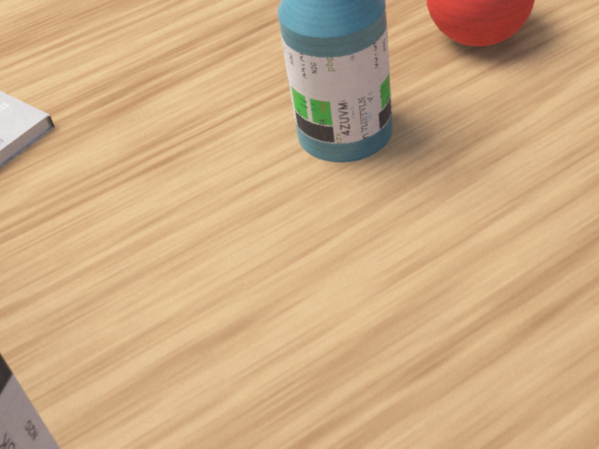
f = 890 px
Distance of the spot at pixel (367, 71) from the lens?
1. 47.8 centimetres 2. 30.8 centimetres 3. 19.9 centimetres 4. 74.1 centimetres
1. 47.8 centimetres
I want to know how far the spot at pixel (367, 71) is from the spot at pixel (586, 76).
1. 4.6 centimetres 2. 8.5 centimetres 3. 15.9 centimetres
3. 15.9 centimetres
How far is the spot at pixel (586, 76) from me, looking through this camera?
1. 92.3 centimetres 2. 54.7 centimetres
2. 54.7 centimetres
